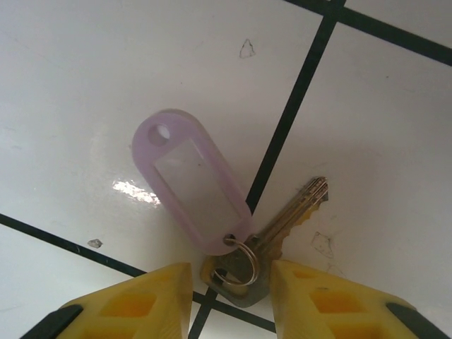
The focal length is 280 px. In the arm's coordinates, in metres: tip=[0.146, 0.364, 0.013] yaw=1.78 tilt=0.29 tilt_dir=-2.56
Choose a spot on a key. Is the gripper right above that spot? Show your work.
Key: at (265, 244)
Where the gripper would land: (232, 271)
Gap right in the picture ≈ 0.011 m
Gap up in the picture ≈ 0.010 m
Picture right, in the arm's axes = (cos(yaw), sin(yaw)) = (cos(1.78), sin(1.78)) = (-0.208, 0.978)
Picture up, in the arm's axes = (-sin(yaw), cos(yaw)) = (-0.978, -0.208)
Move = gap right × picture right + gap up × picture up = 0.011 × (-0.208, 0.978) + 0.010 × (-0.978, -0.208) = (-0.012, 0.009) m
New position = tip + move = (0.146, 0.364) + (-0.012, 0.009) = (0.134, 0.373) m
Distance to move = √((-0.012)² + 0.009²) = 0.015 m
Lined up (within 0.02 m)? 0.015 < 0.02, so yes
